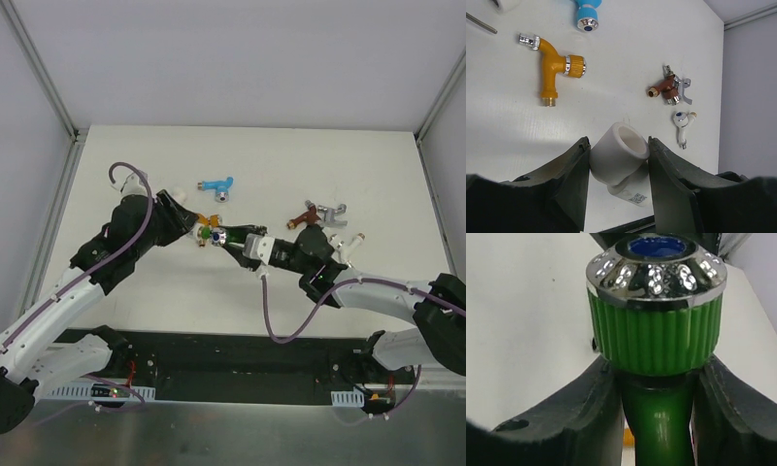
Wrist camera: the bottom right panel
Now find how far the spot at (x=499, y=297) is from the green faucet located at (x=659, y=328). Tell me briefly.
roughly 37 centimetres
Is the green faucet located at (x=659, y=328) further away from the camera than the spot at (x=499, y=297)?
no
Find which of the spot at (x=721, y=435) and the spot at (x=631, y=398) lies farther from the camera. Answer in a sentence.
The spot at (x=631, y=398) is more distant.
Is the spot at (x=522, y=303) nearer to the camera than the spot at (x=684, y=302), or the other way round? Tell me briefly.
Closer: the spot at (x=684, y=302)
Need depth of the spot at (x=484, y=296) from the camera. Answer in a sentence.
That's 42 centimetres.
